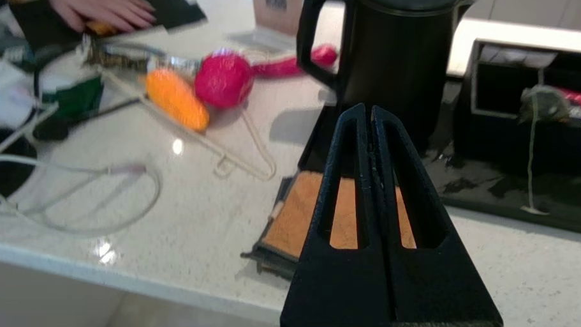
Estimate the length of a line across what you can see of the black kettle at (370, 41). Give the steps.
Real size ~ 17.8 cm
Edge pixels: (299, 20), (447, 65)
Size in the image = sqrt((447 - 299)**2 + (65 - 20)**2) = 155 px
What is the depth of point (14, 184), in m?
0.468
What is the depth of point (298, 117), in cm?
56.8
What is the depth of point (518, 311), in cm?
38.0
